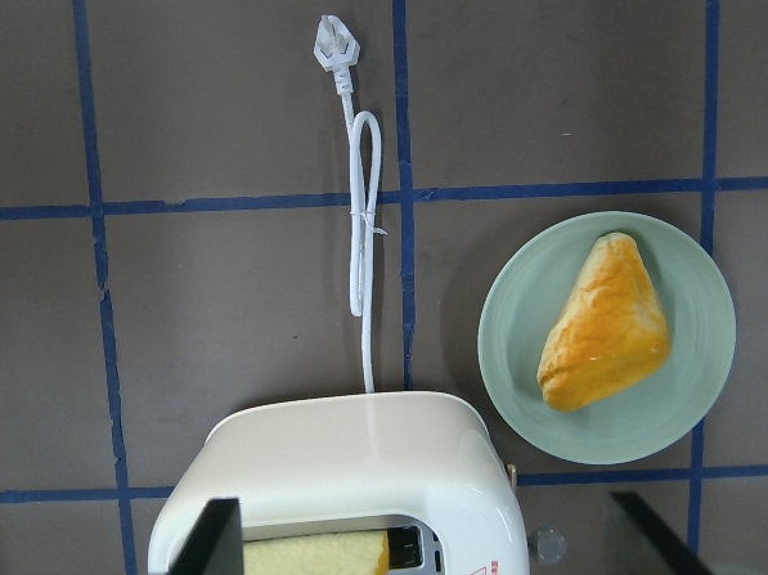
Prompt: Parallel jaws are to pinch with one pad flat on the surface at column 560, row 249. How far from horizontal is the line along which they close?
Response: Approximately 72 deg.

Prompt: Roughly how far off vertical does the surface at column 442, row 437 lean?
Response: Approximately 1 deg.

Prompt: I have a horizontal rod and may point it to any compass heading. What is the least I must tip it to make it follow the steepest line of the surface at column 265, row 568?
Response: Approximately 90 deg.

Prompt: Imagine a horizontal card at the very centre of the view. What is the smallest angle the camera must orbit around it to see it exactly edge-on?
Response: Approximately 82 deg.

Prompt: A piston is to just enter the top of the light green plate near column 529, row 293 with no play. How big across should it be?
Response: Approximately 0.188 m.

